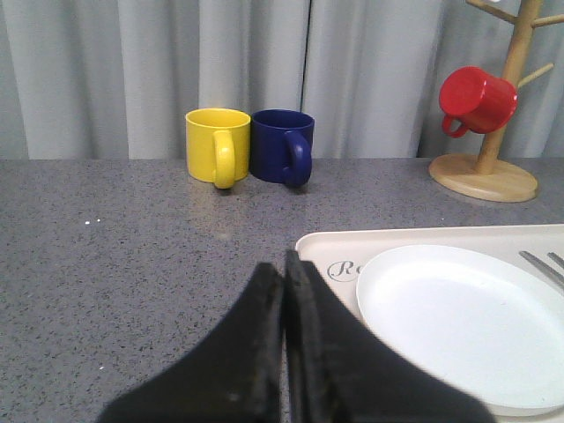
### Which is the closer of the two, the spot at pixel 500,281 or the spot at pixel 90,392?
The spot at pixel 90,392.

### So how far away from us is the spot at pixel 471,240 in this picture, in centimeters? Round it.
Approx. 49 centimeters.

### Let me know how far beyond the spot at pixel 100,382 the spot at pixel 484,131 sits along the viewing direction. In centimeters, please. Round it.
Approx. 27 centimeters.

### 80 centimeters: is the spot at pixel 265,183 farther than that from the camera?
Nope.

